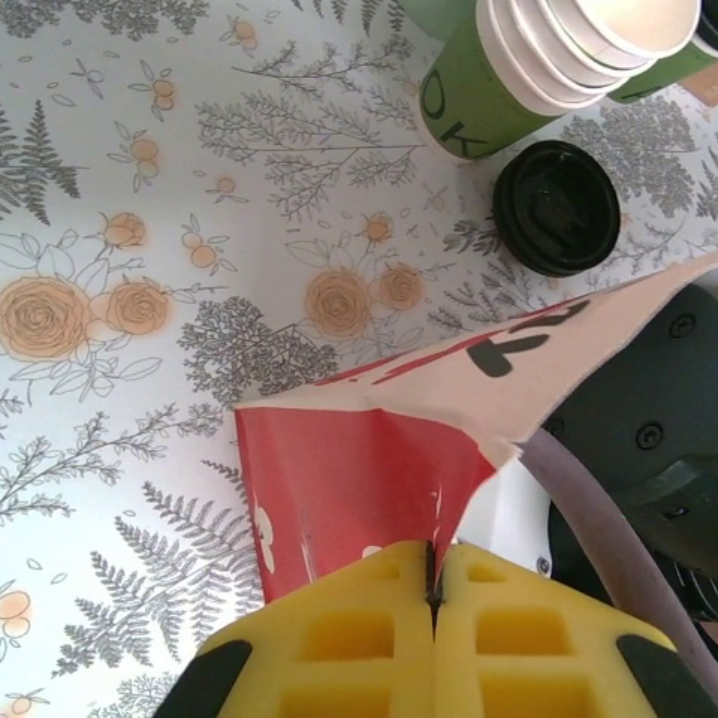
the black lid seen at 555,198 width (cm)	9
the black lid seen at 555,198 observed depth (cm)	40
